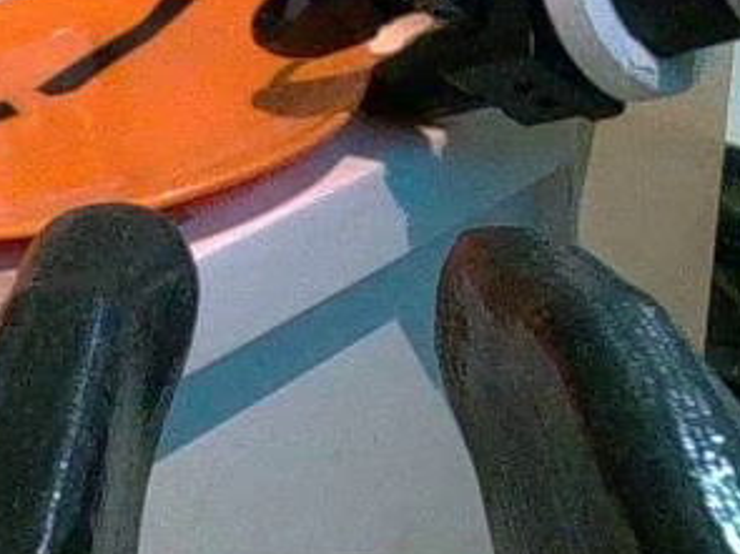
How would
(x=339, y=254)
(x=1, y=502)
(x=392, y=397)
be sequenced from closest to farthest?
(x=1, y=502) < (x=339, y=254) < (x=392, y=397)

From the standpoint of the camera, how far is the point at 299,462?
353 millimetres

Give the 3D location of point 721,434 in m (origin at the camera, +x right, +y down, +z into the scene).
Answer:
(0.022, 0.010, 0.069)

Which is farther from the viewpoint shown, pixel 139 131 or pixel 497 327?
pixel 139 131

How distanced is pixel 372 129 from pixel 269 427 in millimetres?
102

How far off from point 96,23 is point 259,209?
0.551 feet

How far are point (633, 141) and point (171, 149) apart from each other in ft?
0.57

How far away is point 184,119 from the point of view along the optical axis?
0.32 metres

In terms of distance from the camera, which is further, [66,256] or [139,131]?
[139,131]

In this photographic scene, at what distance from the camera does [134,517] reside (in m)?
0.08

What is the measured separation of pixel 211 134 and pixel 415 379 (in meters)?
0.12

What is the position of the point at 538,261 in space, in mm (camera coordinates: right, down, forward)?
(14, -1, 90)

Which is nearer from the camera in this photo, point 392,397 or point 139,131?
point 139,131

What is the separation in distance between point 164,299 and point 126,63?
0.981ft

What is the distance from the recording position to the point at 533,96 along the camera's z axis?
251 millimetres

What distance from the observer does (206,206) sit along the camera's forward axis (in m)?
0.28

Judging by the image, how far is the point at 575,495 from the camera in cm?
7.2

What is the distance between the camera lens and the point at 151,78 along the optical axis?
0.35 metres

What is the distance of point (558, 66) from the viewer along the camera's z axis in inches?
9.31

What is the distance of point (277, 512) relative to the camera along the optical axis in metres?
0.36

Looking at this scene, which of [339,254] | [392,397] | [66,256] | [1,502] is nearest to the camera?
[1,502]

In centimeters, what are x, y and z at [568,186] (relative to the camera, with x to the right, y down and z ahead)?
(6.8, -3.2, 36.8)
